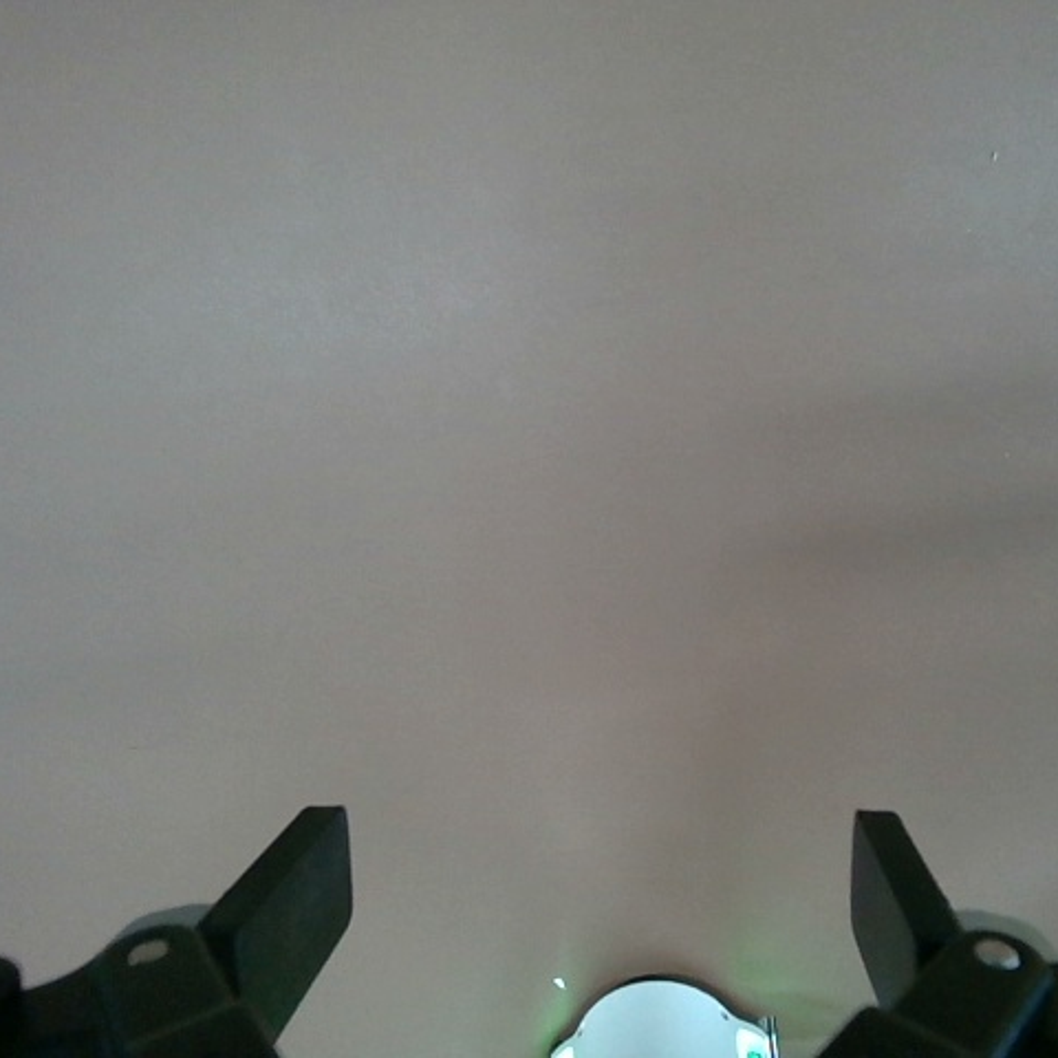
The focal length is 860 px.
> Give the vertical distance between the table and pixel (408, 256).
Pixel (408, 256) is 0.0 centimeters above the table.
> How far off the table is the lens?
The lens's height over the table is 62.0 centimeters.
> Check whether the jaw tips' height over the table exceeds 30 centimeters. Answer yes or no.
yes
